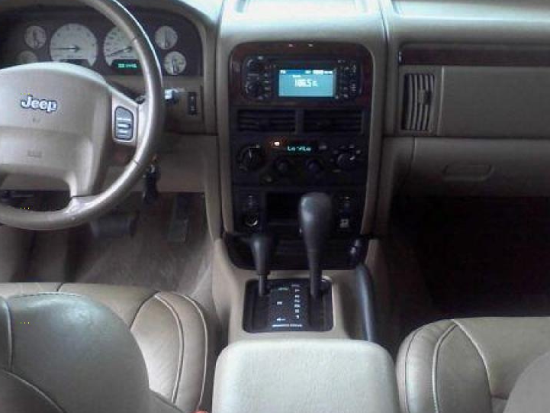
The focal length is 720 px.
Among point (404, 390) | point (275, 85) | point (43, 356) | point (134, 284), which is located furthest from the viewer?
point (134, 284)

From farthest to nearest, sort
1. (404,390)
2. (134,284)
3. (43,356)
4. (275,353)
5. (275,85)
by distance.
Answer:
(134,284)
(275,85)
(404,390)
(275,353)
(43,356)

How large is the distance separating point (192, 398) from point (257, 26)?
0.85 meters

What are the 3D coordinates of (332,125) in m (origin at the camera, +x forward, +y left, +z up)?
(1.79, -0.14, 0.20)

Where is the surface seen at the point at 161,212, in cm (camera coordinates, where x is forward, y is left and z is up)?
(250, 39, -2)

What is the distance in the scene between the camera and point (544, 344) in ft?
4.76

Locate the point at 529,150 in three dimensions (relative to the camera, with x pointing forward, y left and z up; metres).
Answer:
(1.87, -0.65, 0.14)

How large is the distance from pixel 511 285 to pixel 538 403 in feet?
5.67

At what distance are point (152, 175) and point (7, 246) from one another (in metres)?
0.66

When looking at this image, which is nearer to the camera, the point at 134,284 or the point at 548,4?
the point at 548,4

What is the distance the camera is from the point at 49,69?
150 centimetres

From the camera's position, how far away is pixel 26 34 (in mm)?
1782

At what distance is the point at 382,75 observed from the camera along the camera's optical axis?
172cm

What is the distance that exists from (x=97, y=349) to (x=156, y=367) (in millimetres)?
798

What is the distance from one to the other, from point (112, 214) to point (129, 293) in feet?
1.89

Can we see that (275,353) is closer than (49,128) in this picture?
Yes

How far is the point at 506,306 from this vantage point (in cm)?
234

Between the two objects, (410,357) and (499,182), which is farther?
(499,182)

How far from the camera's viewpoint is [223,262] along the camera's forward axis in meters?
2.01

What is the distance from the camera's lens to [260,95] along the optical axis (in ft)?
5.68

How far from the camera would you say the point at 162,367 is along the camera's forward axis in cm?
147

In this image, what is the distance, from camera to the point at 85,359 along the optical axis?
2.18 feet

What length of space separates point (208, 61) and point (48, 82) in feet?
1.30
